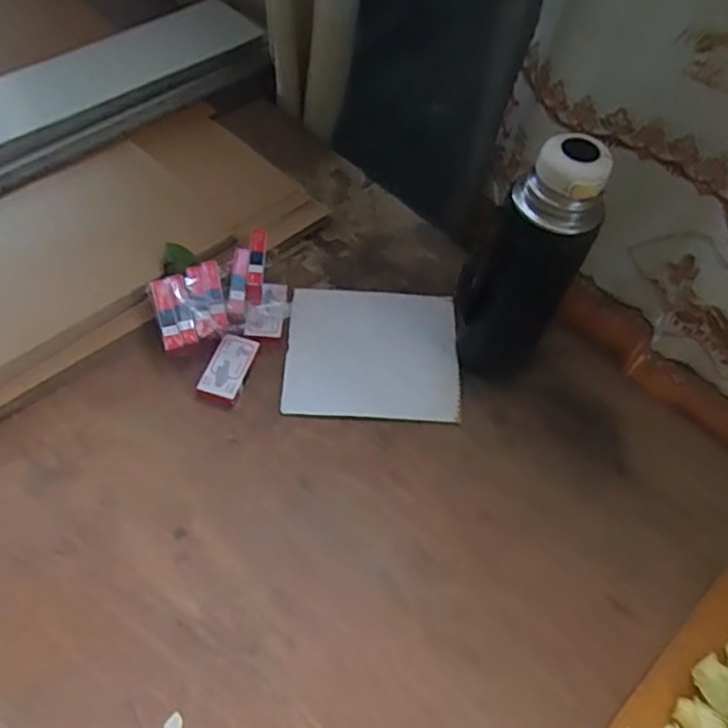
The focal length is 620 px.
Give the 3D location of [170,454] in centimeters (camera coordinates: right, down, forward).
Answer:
(-17.5, 8.2, 56.3)

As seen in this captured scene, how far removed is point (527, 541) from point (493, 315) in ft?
0.663

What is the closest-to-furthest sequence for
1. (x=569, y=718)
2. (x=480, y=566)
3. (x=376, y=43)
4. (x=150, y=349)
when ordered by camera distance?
(x=569, y=718), (x=480, y=566), (x=150, y=349), (x=376, y=43)

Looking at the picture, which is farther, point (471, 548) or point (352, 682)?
point (471, 548)

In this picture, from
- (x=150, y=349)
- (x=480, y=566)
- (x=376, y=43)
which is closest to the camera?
(x=480, y=566)

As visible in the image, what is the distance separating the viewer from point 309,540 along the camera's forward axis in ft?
1.738

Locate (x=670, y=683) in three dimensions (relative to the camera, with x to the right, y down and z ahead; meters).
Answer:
(0.238, 0.248, 0.484)

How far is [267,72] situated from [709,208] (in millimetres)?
597

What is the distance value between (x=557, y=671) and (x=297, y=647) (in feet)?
0.673

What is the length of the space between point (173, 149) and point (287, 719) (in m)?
0.638

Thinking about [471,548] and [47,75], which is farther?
[47,75]

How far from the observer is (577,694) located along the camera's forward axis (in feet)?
1.577

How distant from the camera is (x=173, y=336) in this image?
0.591m

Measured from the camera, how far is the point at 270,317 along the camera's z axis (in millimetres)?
616

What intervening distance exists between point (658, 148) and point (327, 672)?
0.508 m

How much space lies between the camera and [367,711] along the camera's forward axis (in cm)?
46.5

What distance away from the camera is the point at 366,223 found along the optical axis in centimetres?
74.0

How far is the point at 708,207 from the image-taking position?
52.3cm

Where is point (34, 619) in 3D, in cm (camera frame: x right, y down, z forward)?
(-25.6, 19.9, 48.5)

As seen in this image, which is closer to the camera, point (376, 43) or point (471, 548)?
point (471, 548)

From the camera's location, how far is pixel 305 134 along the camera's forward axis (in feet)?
2.919

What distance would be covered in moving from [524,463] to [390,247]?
0.957 feet

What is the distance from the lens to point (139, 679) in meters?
0.470
